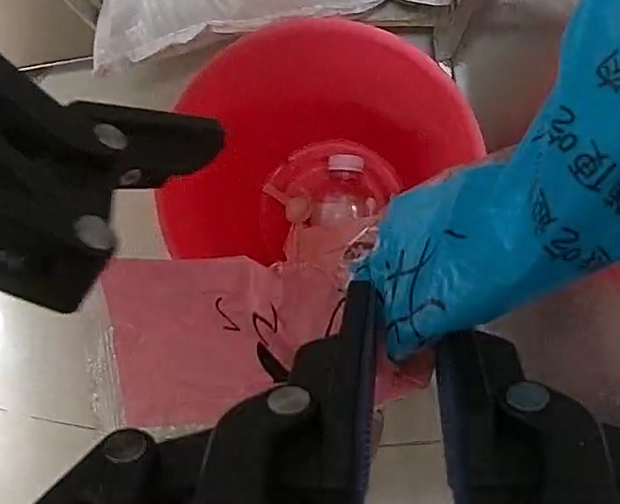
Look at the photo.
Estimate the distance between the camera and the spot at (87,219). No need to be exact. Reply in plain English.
By my estimate, the spot at (87,219) is 10 cm from the camera.

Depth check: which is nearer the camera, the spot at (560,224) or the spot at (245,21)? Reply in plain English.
Weighing the spot at (560,224) against the spot at (245,21) for camera distance, the nearer is the spot at (560,224).

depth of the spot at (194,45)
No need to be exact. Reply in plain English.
Seen from the camera, the spot at (194,45) lies at a depth of 46 cm.

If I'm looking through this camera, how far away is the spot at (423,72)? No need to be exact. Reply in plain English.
In this image, the depth of the spot at (423,72) is roughly 32 cm.

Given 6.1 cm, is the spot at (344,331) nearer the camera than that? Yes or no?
No.

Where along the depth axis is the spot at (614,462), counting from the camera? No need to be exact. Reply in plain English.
In camera coordinates, the spot at (614,462) has a depth of 7 cm.

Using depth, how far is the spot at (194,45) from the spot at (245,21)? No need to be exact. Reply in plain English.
Between the spot at (194,45) and the spot at (245,21), the distance is 5 cm.

